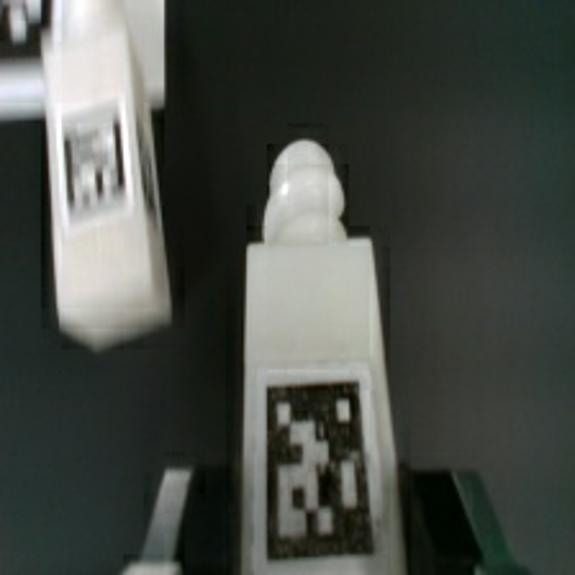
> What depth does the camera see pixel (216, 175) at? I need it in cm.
17
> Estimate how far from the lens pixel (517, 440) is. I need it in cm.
17
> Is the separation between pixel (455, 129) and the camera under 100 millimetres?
No
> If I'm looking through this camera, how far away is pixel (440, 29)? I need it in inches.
8
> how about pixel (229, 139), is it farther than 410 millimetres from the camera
No
